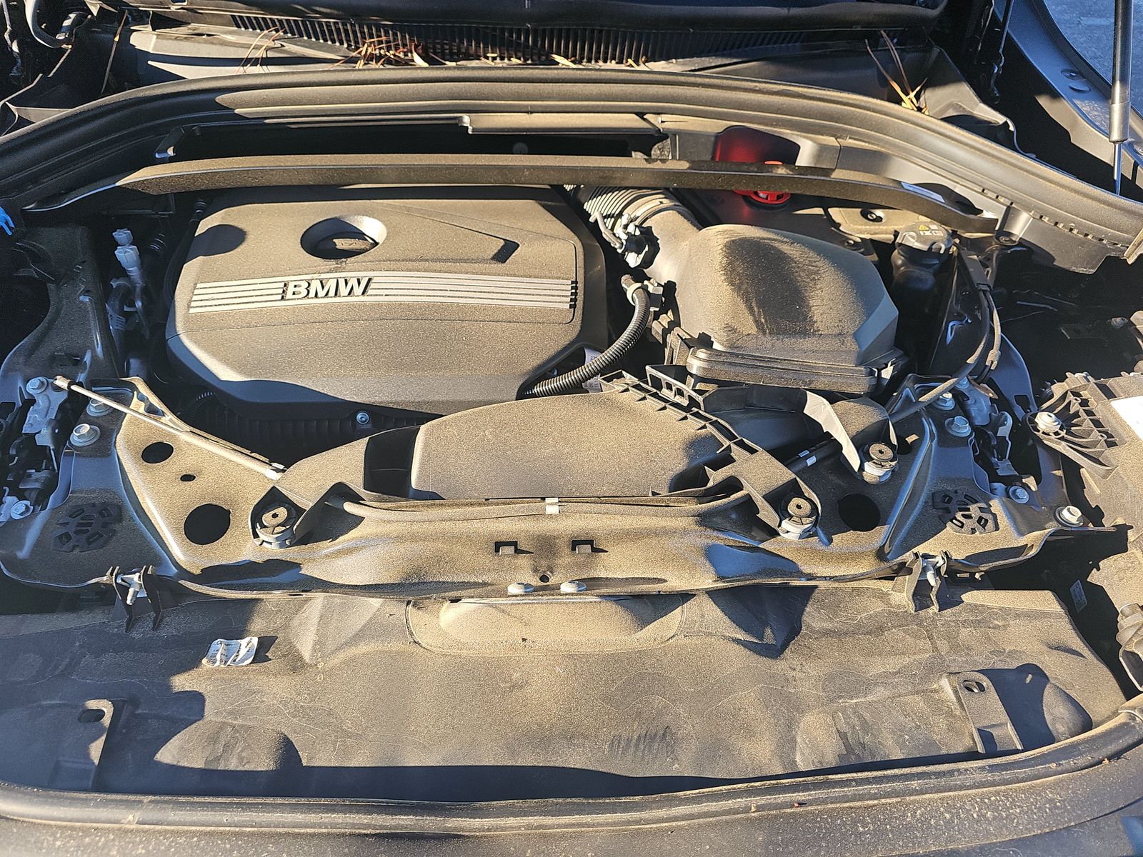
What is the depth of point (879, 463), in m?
0.683
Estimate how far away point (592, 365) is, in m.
0.815
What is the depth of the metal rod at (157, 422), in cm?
76.7
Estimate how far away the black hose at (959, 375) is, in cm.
77.8
